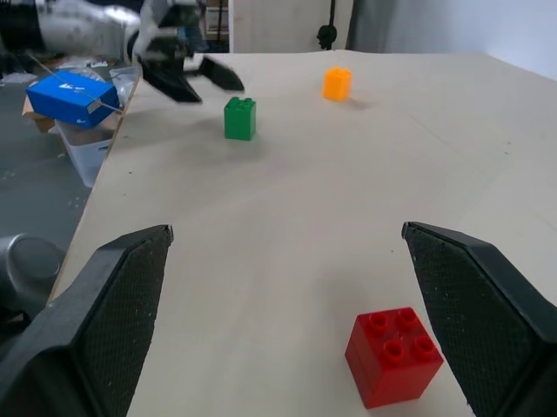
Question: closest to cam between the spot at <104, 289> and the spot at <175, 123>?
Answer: the spot at <104, 289>

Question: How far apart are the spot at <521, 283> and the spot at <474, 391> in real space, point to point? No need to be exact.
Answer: about 25 mm

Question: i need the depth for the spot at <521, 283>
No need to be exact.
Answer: about 65 mm

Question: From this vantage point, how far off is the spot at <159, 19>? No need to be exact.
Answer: about 362 mm

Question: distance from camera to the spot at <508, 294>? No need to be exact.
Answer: about 63 mm

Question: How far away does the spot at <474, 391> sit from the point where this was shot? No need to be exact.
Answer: about 70 mm

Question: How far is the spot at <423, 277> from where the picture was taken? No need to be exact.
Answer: about 94 mm

